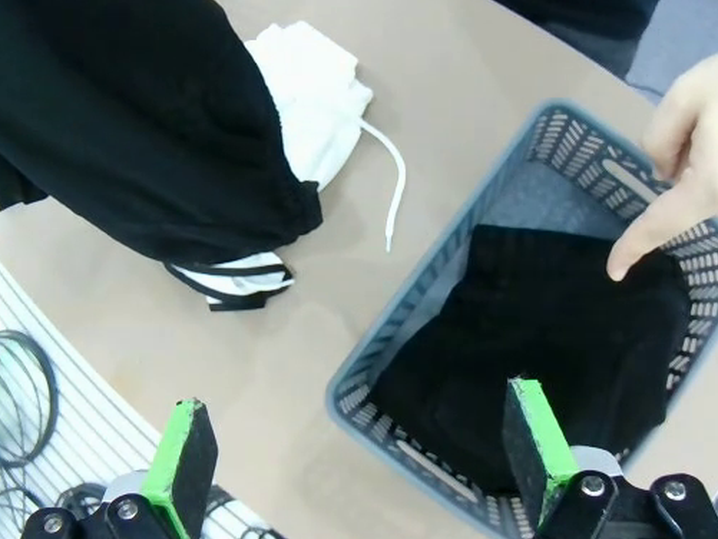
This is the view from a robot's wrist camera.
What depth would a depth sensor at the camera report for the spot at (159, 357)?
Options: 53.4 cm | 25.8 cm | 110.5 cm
53.4 cm

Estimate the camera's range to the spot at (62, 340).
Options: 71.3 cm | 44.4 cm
71.3 cm

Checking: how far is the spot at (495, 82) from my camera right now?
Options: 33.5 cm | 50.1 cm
50.1 cm

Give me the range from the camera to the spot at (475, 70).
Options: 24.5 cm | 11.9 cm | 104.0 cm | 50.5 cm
50.5 cm

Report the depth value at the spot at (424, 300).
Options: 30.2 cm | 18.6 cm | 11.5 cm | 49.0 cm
49.0 cm

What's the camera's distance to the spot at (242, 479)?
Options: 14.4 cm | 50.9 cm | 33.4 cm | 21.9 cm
50.9 cm

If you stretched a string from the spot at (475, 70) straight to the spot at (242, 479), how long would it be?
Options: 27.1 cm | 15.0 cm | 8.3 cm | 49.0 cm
49.0 cm

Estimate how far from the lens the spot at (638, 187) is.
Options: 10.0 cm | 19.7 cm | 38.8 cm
38.8 cm

